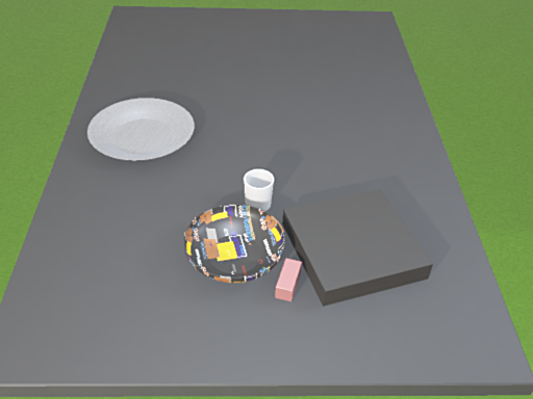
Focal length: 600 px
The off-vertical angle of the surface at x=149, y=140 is 90 deg.
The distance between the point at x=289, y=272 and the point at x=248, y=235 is 111 millimeters.
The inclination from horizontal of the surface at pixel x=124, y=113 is 28 deg.
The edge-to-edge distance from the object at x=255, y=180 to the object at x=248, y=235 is 24 millimeters.
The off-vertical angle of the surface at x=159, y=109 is 61 deg.
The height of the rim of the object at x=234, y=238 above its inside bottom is 33 millimeters.
